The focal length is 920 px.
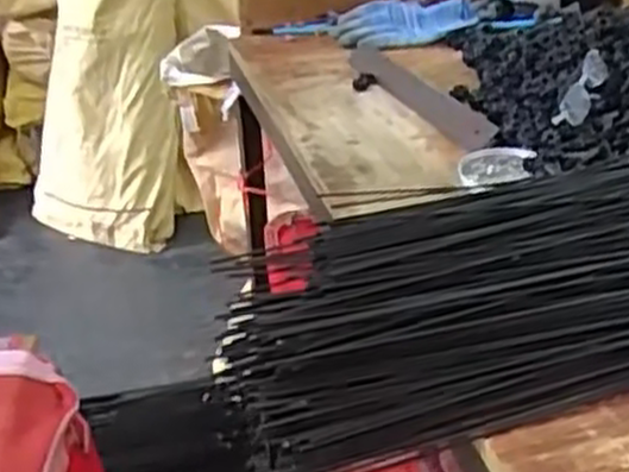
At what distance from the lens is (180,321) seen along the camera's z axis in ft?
6.04

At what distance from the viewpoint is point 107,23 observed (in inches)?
76.95

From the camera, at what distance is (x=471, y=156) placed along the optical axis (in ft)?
2.88

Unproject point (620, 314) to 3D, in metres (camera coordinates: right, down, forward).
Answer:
(0.204, 0.052, 0.609)

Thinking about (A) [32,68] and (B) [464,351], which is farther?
(A) [32,68]

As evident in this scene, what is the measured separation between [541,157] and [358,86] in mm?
275

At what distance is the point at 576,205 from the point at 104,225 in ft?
5.30

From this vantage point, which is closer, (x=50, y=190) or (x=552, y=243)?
(x=552, y=243)

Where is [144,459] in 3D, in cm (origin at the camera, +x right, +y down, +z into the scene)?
(-26.0, 34.2, 146.3)

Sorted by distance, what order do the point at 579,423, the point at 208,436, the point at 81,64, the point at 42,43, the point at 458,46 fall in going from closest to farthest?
the point at 579,423 → the point at 458,46 → the point at 208,436 → the point at 81,64 → the point at 42,43

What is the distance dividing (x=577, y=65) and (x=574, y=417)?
51.3 cm

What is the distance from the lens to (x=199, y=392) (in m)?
1.64

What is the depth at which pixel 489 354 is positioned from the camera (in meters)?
0.59

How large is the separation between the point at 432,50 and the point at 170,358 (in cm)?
91.6

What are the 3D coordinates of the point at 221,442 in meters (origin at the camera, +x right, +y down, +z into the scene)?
(-0.148, 0.332, 1.522)

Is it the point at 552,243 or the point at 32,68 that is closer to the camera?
the point at 552,243

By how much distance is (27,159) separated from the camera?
2.35 meters

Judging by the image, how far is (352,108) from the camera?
1003mm

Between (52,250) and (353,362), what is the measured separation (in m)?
1.71

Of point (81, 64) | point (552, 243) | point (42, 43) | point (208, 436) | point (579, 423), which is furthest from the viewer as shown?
point (42, 43)

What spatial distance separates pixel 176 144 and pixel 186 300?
1.306 feet

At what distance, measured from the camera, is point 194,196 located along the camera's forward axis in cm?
222.4

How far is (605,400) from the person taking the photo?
1.922 ft
